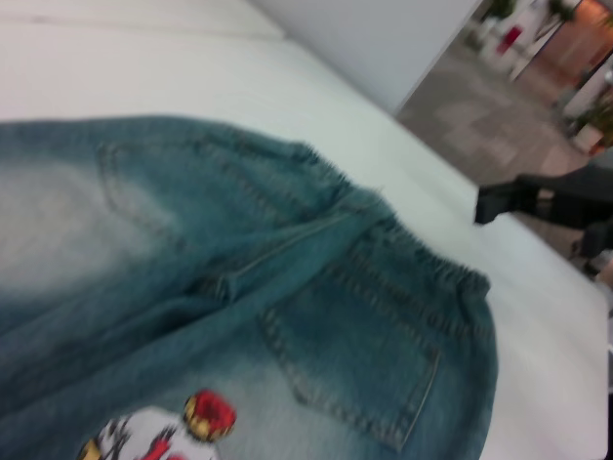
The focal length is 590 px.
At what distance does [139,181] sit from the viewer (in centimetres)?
40.6

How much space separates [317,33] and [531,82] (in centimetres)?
450.0

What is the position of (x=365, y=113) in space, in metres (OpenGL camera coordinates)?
(0.082, 0.162, -0.830)

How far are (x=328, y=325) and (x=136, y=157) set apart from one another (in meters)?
0.181

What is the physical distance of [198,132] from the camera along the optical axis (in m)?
0.500

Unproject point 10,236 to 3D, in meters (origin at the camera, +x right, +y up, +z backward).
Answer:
(-0.153, -0.004, -0.310)

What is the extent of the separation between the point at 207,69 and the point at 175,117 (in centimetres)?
15.5

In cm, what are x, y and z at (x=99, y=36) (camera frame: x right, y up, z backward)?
(-18.9, 17.7, -54.7)

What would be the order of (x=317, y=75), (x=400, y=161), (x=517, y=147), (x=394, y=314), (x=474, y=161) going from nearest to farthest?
1. (x=394, y=314)
2. (x=400, y=161)
3. (x=317, y=75)
4. (x=474, y=161)
5. (x=517, y=147)

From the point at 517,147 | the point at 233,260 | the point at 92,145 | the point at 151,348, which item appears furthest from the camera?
the point at 517,147

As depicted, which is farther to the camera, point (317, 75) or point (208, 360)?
point (317, 75)

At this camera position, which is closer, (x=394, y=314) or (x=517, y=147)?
(x=394, y=314)

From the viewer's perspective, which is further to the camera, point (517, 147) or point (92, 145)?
point (517, 147)

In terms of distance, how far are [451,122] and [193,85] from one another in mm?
3058

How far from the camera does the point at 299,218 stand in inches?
19.26

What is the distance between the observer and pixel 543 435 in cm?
45.7

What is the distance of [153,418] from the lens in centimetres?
27.3

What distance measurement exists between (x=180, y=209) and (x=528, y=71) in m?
5.078

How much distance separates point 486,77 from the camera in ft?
16.678

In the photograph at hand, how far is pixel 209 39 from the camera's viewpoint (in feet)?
2.312

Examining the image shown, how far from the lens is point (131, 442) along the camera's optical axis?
0.257m

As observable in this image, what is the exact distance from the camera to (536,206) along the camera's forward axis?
1.496ft

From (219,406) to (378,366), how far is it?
13.6 centimetres
